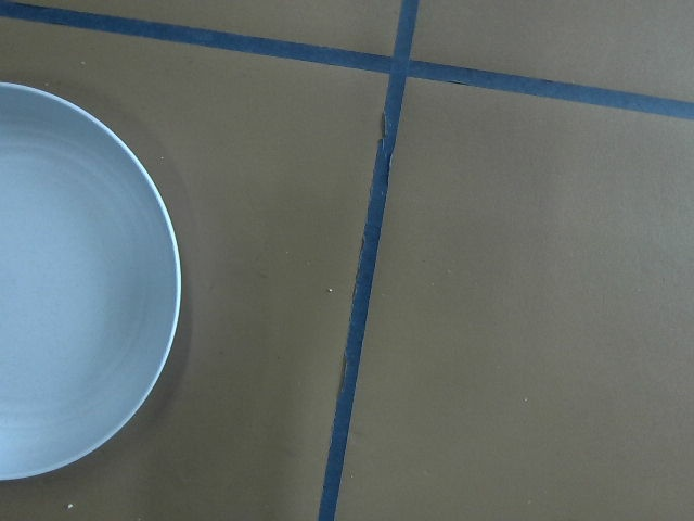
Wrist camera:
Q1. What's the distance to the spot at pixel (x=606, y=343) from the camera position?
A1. Looks like 30.7 centimetres.

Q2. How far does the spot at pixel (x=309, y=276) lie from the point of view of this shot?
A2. Maybe 30.9 centimetres.

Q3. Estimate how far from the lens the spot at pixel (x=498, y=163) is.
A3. Around 30.5 centimetres.

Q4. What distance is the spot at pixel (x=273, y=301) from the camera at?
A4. Maybe 30.9 centimetres.

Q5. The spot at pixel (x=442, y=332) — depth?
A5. Maybe 30.8 centimetres.

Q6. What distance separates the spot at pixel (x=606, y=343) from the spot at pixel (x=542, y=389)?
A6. Looks like 4.8 centimetres.

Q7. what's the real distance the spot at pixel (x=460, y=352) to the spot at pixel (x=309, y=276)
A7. Approximately 10.4 centimetres.

